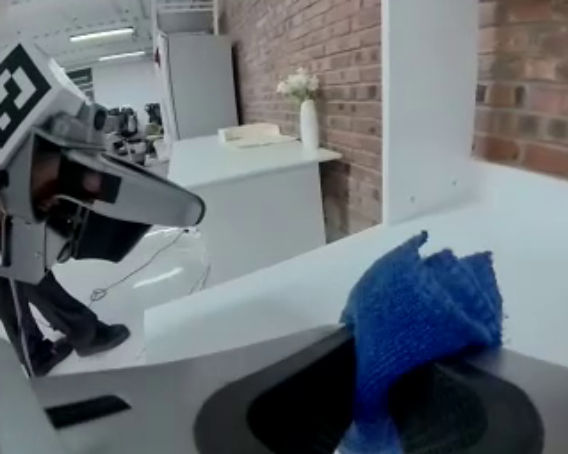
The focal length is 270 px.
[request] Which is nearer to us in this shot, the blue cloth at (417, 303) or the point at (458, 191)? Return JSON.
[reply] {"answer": "blue cloth at (417, 303)"}
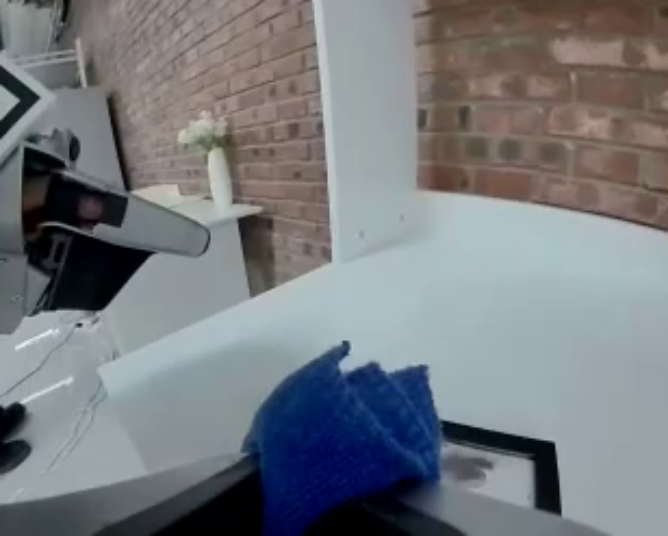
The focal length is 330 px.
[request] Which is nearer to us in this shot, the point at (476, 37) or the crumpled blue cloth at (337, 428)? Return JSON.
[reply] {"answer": "crumpled blue cloth at (337, 428)"}
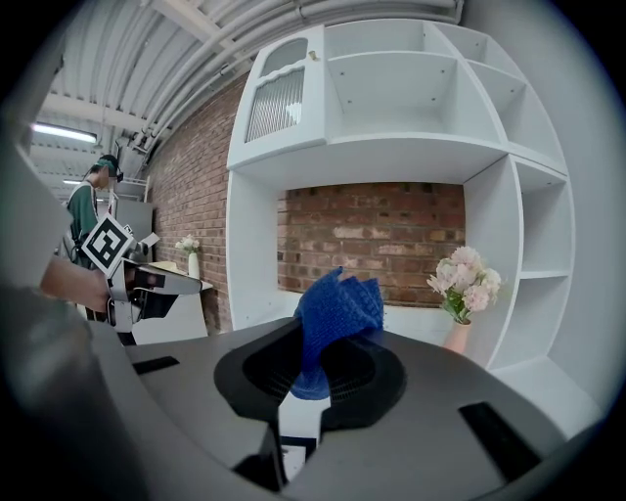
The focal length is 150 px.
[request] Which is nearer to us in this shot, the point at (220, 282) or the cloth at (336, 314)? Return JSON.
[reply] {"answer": "cloth at (336, 314)"}
